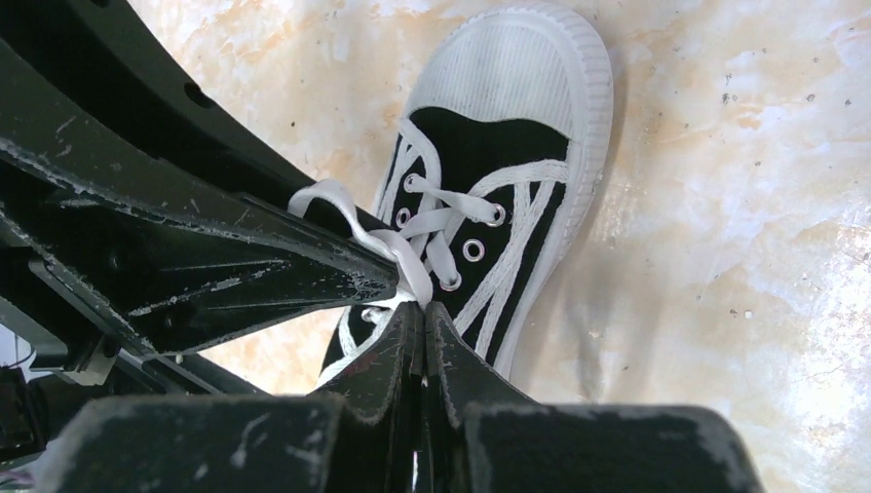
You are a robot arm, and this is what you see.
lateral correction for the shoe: right
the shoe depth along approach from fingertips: 4.1 centimetres
